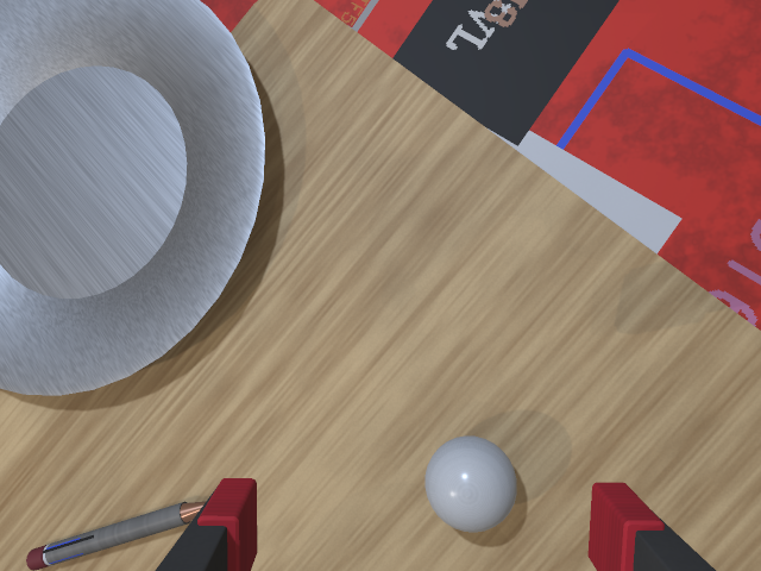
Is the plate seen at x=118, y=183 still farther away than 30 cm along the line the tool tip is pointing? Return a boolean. False
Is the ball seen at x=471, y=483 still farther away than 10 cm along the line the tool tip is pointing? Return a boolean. False
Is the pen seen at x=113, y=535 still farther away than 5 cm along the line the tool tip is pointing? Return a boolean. True
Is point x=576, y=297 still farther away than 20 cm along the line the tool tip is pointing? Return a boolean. False
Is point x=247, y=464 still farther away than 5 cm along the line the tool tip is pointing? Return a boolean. True
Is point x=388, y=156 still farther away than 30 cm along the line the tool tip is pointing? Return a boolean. False
